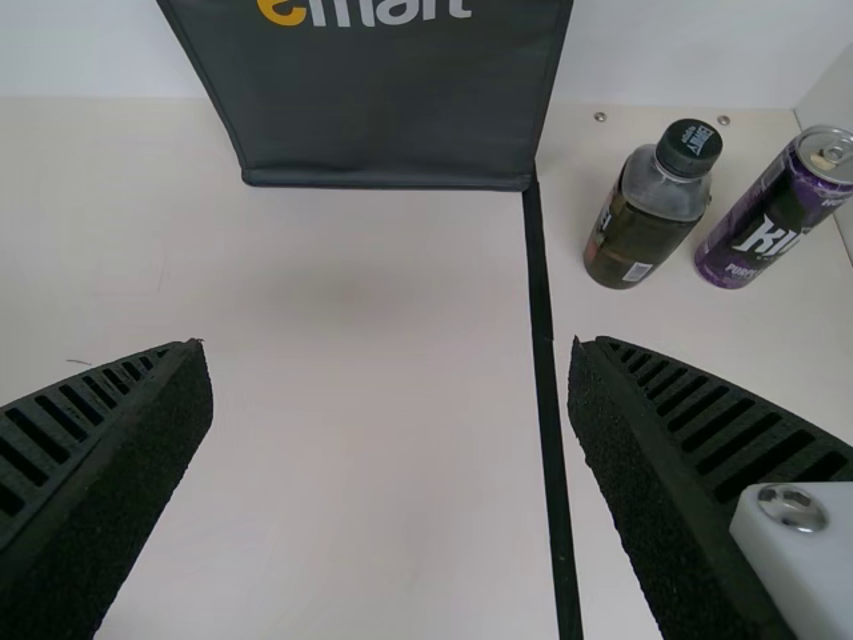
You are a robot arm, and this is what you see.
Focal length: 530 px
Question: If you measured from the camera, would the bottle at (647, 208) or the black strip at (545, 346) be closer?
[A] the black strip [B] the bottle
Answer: B

